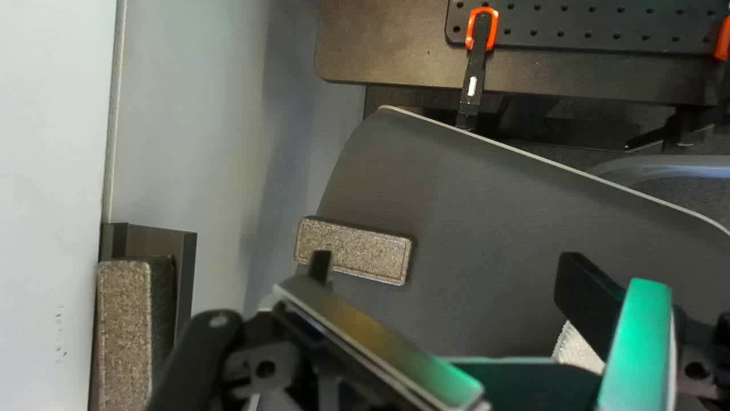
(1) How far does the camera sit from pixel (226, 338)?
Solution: I'd estimate 0.097 meters.
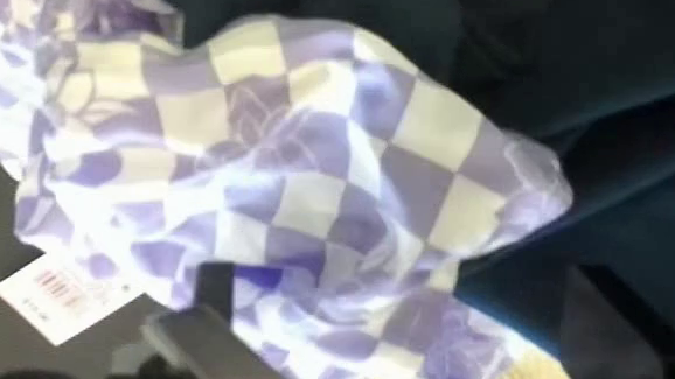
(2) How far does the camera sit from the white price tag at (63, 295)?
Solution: I'd estimate 0.351 meters.
